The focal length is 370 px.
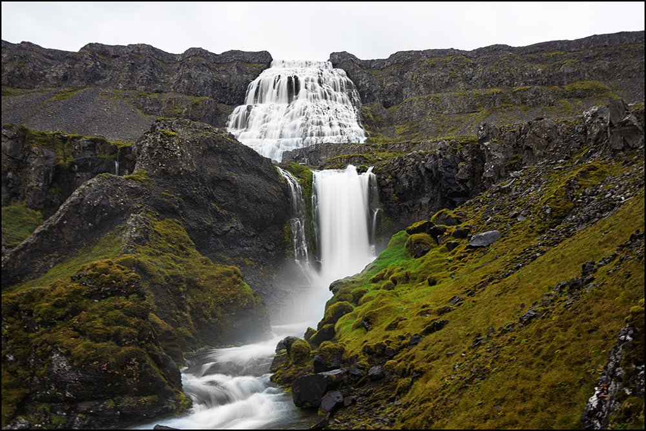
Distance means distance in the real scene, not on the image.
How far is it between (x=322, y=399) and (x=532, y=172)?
22724mm

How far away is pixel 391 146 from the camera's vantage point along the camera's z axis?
72438 millimetres

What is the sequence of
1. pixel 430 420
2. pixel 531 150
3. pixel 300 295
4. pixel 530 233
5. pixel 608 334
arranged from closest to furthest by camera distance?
1. pixel 608 334
2. pixel 430 420
3. pixel 530 233
4. pixel 531 150
5. pixel 300 295

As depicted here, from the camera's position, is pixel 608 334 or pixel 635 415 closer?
pixel 635 415

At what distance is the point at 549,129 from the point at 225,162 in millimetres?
31842

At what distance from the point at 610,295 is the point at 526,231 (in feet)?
36.4

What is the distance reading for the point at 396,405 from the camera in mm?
13242

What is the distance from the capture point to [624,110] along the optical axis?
19406mm

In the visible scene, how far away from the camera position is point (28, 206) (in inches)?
1334

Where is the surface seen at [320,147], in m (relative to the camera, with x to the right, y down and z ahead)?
(-0.46, -13.75, 74.38)

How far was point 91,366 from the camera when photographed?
16.2 metres

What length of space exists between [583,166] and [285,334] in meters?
24.9

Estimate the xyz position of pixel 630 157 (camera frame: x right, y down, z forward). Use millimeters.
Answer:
(16006, -3040, 19172)

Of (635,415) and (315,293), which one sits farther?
(315,293)

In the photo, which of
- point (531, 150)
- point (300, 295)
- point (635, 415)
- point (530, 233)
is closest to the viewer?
point (635, 415)

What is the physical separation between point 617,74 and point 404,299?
69.9 meters

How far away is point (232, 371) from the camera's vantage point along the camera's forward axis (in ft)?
74.2

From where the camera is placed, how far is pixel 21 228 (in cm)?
3134

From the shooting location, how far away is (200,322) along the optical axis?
2839 centimetres

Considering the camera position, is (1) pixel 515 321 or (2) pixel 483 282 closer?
(1) pixel 515 321

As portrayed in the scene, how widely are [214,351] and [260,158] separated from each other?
25.2m

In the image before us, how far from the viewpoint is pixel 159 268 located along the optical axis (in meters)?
28.0

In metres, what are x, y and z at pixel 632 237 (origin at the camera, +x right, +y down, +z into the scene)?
(9.90, 0.69, 11.80)
